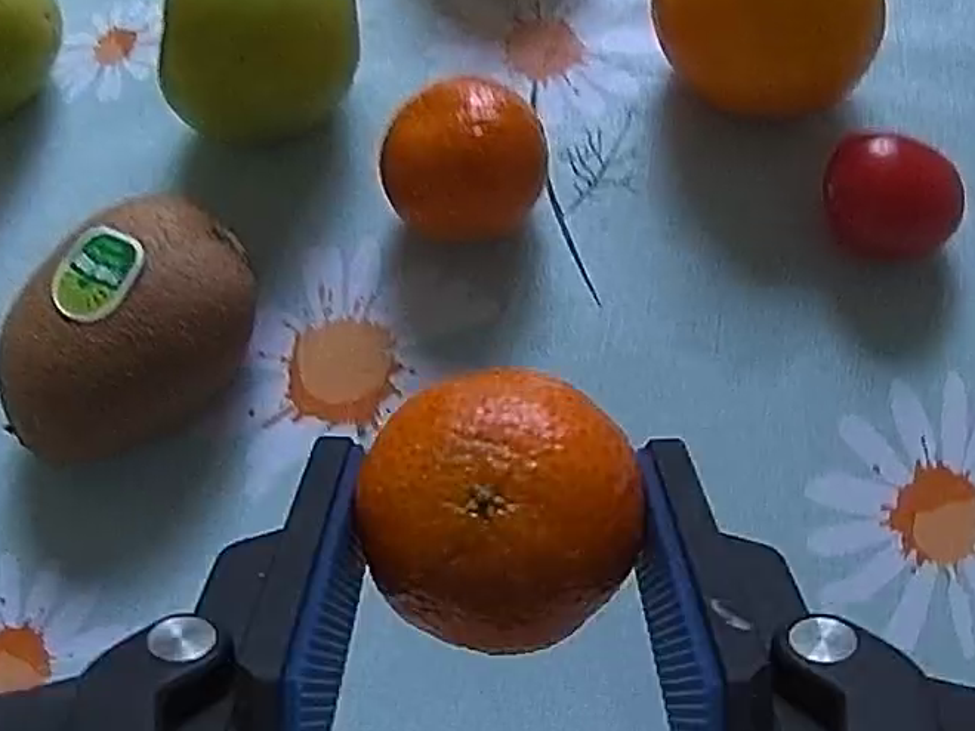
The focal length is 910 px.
Prompt: Seen from the camera, does reaching the orange @ (765, 3) from its right put the hand between the kiwi and the orange @ (765, 3)?
Response: no

Prompt: Which way would a fan aimed from the orange @ (765, 3) at the tangerine @ (499, 511) push the air, right or left as seen by the camera?
Response: left

Prompt: If this photo is mirrored horizontally, which side of the smaller mandarin @ (462, 159) will the tomato @ (894, 196) be on, left or right?
Response: left

Prompt: In this frame rotated by 180 degrees, is the kiwi to the left or right of the tomato @ (894, 196)?
Response: right

